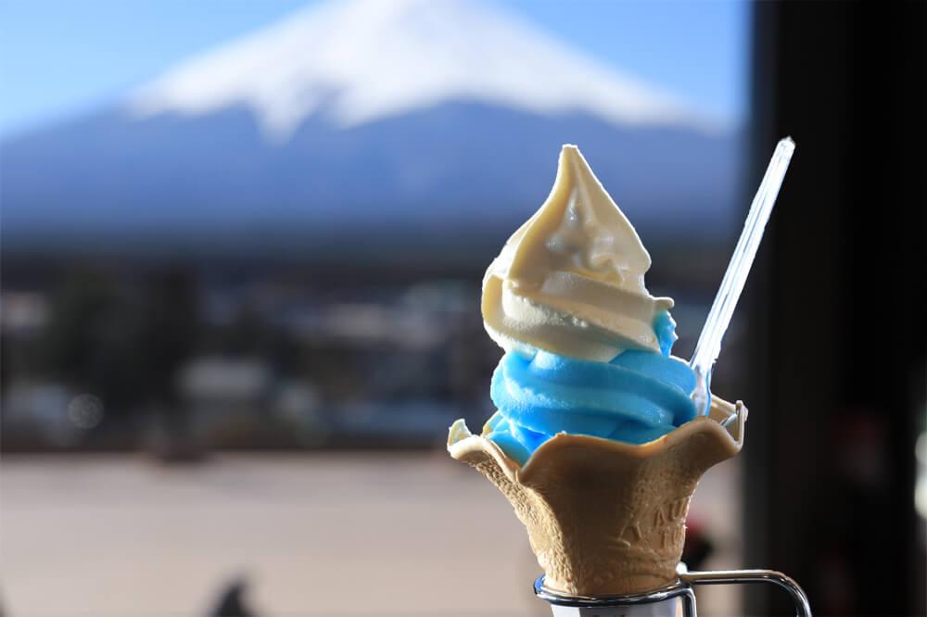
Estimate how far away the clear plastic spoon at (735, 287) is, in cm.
58.5
